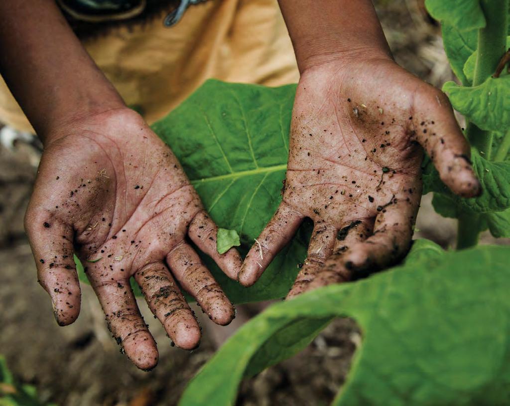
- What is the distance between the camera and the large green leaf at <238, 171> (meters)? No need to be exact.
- 0.61 meters
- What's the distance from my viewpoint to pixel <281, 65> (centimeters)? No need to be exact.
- 76 centimeters
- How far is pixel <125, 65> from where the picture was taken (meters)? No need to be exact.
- 0.71 meters
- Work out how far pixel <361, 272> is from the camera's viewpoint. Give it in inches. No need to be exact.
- 18 inches
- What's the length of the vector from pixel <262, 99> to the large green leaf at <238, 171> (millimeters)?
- 67 millimeters
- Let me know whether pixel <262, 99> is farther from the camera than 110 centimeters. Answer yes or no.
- No
